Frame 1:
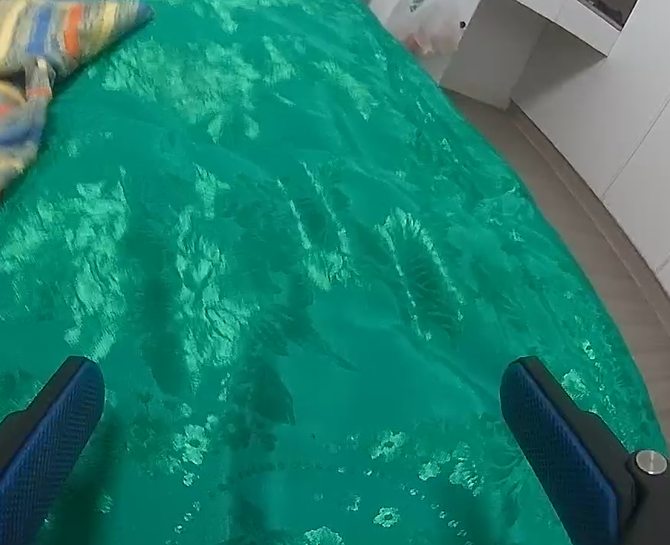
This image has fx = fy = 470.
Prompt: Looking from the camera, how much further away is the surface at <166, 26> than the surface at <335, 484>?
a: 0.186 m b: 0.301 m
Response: a

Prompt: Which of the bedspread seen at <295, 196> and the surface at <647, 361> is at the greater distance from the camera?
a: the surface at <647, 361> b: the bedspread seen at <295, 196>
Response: a

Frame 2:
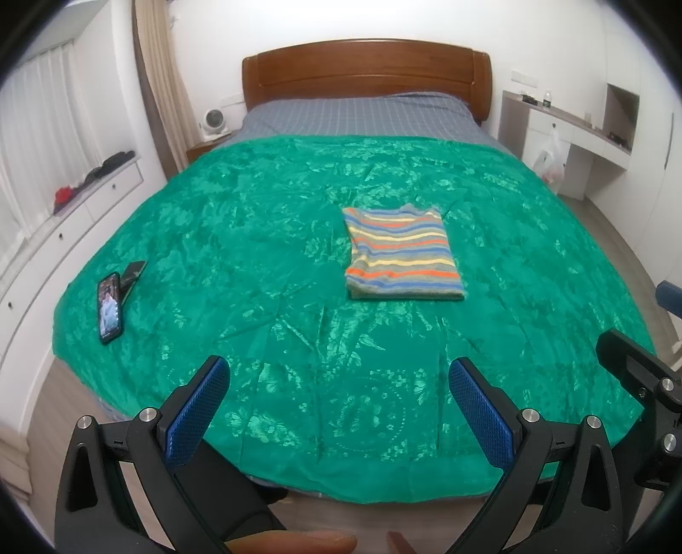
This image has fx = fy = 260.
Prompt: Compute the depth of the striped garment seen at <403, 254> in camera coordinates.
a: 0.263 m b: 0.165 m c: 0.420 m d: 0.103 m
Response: c

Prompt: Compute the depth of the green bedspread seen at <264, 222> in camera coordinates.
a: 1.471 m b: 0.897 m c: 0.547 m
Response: c

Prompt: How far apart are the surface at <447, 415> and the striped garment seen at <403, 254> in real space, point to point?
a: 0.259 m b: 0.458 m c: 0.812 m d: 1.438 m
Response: a

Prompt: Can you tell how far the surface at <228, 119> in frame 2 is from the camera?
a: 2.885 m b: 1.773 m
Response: b

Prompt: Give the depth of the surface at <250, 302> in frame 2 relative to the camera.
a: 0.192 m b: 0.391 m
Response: b

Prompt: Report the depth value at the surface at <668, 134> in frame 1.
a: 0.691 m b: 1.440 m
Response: b

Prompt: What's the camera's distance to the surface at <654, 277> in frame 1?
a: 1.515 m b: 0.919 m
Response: a

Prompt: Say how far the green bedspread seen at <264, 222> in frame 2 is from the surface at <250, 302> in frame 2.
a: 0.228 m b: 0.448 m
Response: a

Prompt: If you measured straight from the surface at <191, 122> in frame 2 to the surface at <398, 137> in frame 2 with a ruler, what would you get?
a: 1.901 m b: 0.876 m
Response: a

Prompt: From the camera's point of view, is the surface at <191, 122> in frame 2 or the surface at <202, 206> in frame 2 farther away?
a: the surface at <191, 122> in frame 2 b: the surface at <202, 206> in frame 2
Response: a

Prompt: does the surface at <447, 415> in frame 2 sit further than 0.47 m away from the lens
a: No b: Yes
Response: a

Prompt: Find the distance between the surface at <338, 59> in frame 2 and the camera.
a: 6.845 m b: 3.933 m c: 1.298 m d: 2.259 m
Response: c

